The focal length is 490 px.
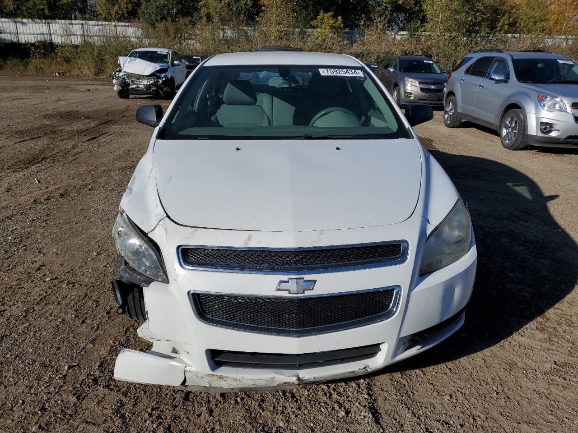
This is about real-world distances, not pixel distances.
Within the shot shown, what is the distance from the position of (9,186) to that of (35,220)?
1.60m

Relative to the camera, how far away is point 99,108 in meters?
14.2

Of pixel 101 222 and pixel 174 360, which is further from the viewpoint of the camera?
pixel 101 222

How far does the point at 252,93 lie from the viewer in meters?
4.09

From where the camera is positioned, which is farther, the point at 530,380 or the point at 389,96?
the point at 389,96

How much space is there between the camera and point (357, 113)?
394 centimetres

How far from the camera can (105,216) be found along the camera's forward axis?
5160mm

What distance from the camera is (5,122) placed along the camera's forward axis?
11.4m

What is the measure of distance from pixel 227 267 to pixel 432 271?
1015 millimetres

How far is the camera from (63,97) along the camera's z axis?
1666 centimetres

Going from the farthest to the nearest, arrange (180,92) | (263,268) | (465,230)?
(180,92), (465,230), (263,268)

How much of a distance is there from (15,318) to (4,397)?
0.84 meters

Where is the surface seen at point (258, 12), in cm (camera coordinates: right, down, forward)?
(-263, -1787, 4272)

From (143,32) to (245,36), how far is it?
6819 millimetres

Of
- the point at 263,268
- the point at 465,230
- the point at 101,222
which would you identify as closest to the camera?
the point at 263,268

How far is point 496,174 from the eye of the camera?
712 centimetres

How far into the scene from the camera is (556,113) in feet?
26.4

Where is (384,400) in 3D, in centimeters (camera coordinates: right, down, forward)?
(50, 96, 256)

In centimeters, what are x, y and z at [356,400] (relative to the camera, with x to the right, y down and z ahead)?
(35, 97, 256)

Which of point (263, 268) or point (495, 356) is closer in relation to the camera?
point (263, 268)

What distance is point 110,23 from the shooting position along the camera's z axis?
32.7 m

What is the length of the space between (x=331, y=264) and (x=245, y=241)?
412 mm

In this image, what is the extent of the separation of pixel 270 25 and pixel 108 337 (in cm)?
2837
